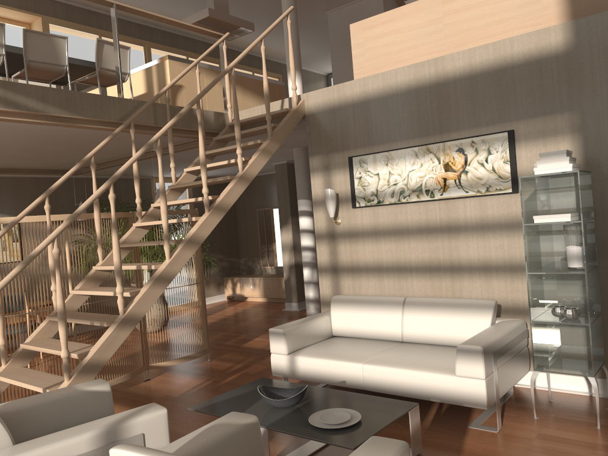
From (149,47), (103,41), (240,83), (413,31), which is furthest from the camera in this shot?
(149,47)

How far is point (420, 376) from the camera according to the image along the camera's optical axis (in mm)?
3498

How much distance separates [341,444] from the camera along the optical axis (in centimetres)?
264

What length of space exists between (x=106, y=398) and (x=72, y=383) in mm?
419

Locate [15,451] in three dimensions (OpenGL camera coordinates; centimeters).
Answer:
(-118, -91, -218)

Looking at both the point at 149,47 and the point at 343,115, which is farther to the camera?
the point at 149,47

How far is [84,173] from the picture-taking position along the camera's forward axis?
736 centimetres

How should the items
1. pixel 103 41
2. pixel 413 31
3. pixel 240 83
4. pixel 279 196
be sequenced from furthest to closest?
pixel 279 196
pixel 240 83
pixel 103 41
pixel 413 31

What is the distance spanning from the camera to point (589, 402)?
3714 millimetres

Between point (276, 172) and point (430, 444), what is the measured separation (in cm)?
595

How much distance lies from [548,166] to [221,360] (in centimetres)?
382

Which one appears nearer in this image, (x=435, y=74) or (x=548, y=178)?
(x=548, y=178)

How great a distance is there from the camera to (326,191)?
5.07m

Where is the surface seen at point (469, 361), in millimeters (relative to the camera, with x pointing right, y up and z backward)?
(1019, -821, -3280)

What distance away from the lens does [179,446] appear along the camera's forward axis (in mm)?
2090

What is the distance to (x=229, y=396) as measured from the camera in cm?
355

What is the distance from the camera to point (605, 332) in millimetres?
3799

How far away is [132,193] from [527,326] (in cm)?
682

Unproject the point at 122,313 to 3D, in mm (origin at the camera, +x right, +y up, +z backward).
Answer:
(-1248, -590, -3660)

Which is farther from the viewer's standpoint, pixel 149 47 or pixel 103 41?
pixel 149 47

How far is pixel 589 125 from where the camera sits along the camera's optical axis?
149 inches

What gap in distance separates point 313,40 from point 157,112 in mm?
6511

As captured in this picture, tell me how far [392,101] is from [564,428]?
2.89 meters
